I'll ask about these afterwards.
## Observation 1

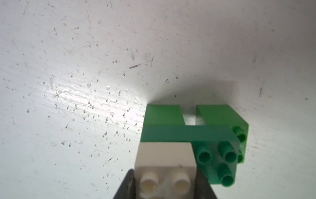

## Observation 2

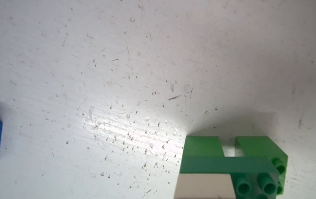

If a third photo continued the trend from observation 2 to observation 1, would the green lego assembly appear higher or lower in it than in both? Higher.
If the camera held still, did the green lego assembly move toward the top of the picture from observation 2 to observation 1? Yes.
